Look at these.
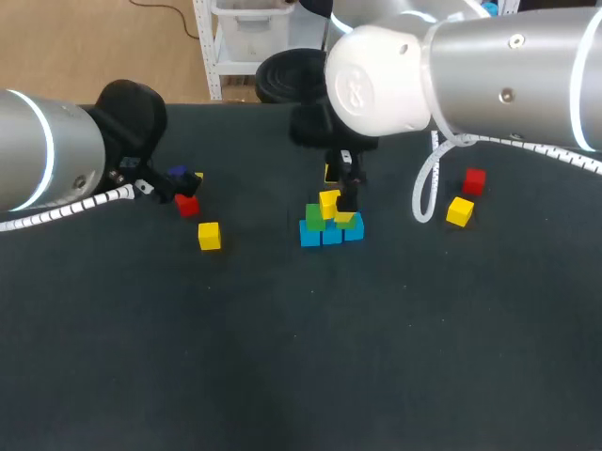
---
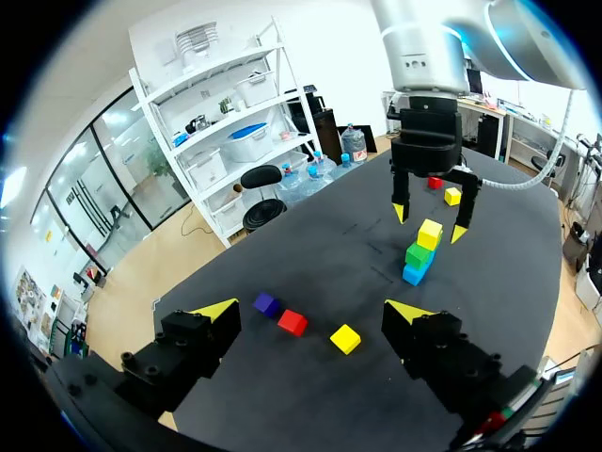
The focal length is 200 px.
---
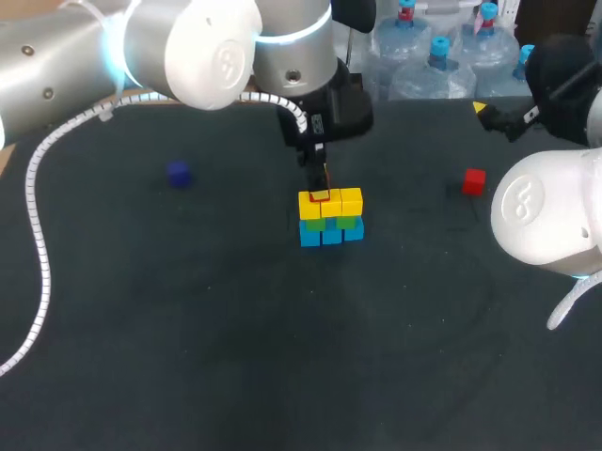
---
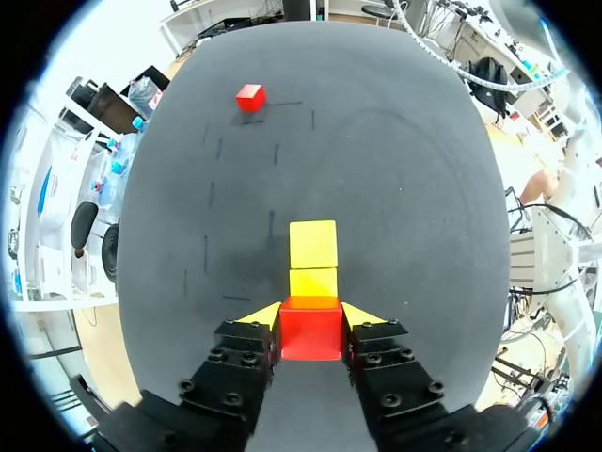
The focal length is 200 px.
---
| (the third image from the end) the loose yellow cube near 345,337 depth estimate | 23.8cm |
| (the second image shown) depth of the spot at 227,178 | 136.9cm |
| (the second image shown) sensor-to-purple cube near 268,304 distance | 30.9cm |
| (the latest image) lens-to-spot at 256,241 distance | 22.0cm |
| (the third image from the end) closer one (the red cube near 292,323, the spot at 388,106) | the red cube near 292,323 |
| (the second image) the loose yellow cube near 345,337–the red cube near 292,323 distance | 8.2cm |
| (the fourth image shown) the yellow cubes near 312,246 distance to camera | 12.8cm |
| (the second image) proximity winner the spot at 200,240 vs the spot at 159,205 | the spot at 200,240 |
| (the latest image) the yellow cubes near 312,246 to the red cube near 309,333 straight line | 5.5cm |
